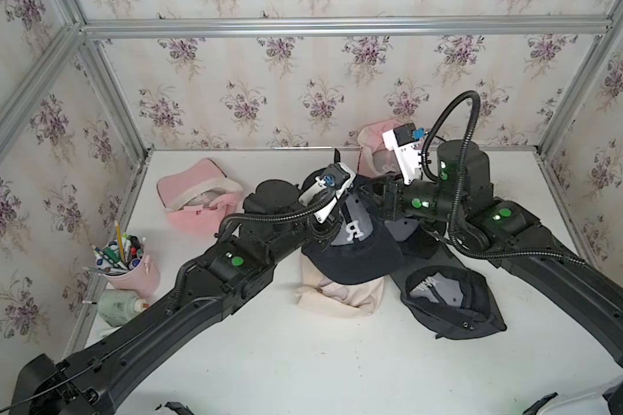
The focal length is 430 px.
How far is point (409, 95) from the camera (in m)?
1.172
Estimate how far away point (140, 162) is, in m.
1.271
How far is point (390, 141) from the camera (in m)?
0.668
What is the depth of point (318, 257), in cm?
83.2
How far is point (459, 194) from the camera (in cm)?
57.0
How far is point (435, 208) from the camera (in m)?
0.637
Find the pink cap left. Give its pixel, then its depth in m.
(198, 199), 1.115 m
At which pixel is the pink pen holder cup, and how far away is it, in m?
(124, 263), 0.905 m
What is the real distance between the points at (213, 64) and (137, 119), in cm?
29.1
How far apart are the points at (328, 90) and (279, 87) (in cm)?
13.0
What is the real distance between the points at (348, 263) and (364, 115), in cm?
52.8
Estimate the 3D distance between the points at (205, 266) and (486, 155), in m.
0.395
